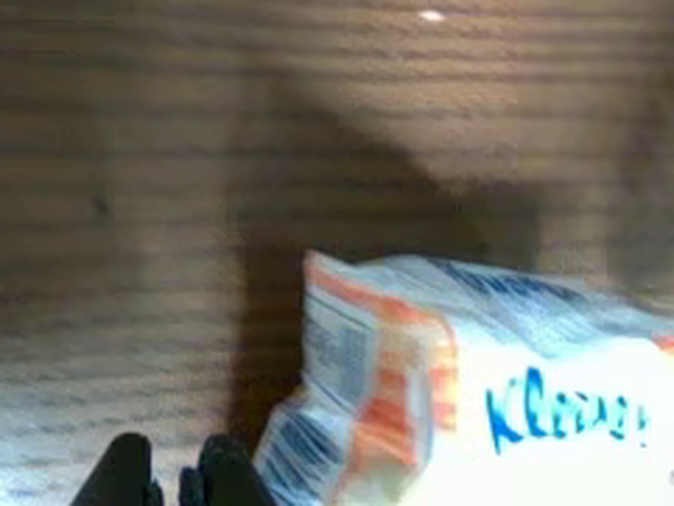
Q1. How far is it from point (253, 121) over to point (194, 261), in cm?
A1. 2.1 cm

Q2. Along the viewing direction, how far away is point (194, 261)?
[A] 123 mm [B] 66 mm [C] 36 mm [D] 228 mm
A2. [A]

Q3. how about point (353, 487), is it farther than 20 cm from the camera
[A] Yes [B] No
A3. [B]

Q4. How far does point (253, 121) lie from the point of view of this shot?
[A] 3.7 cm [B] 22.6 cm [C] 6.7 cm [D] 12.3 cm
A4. [D]

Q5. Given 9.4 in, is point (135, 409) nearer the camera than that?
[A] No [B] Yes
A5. [B]

